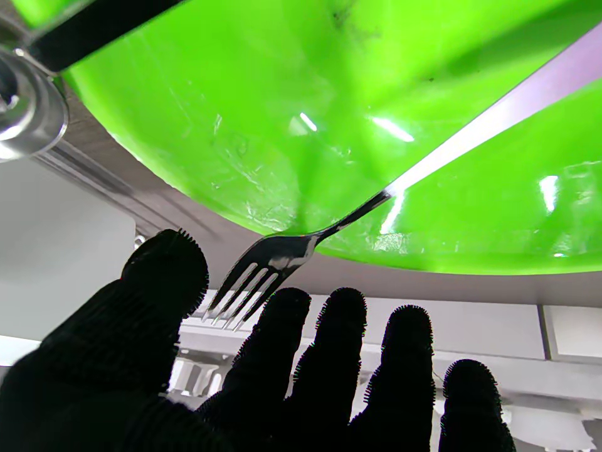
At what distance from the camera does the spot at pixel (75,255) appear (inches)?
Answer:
It's 6.9 inches away.
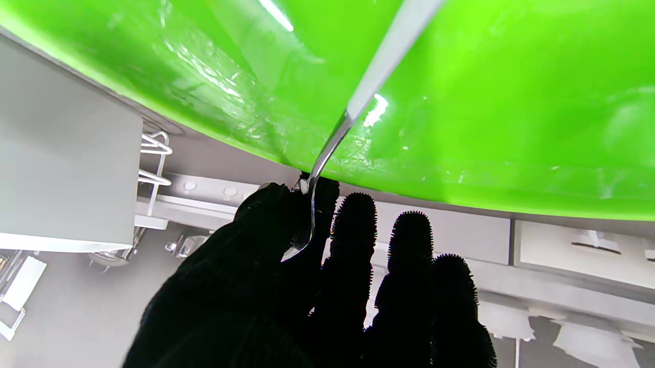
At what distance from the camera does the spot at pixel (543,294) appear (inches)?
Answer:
It's 11.5 inches away.
